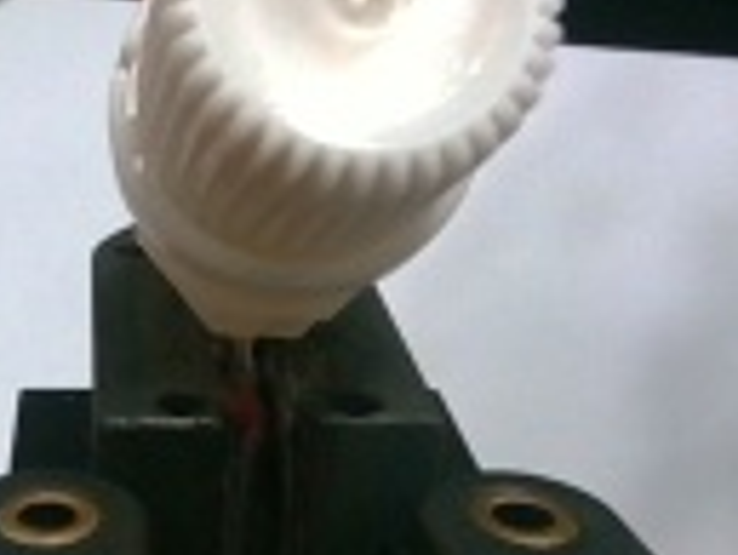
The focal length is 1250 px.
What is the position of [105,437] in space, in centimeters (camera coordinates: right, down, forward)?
(-1.7, 1.0, 7.8)

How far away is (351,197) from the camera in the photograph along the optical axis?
0.075m

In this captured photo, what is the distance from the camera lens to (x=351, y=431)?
8.0cm

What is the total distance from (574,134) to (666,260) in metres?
0.100

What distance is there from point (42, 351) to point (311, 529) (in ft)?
1.192

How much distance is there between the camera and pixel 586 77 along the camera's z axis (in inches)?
23.84

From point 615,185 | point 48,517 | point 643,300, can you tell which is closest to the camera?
point 48,517

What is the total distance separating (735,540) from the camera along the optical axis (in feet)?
1.188

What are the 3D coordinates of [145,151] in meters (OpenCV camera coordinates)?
(-0.015, -0.008, 0.081)

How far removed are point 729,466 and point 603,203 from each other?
5.90 inches

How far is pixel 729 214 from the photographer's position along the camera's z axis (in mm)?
502

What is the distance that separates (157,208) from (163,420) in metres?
0.015

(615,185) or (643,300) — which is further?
(615,185)

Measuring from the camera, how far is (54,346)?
0.429 m

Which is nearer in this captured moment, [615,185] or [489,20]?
[489,20]

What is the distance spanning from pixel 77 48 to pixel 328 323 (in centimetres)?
58.8

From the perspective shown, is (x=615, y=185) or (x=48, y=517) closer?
(x=48, y=517)

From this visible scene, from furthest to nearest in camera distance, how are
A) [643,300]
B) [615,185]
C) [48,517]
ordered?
[615,185] > [643,300] > [48,517]

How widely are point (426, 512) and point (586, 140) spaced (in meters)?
0.489

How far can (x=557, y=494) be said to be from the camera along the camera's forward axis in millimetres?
80

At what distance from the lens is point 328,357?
8.8cm

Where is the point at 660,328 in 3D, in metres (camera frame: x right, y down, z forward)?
(0.093, 0.017, 0.443)

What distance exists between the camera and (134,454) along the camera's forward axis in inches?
3.09
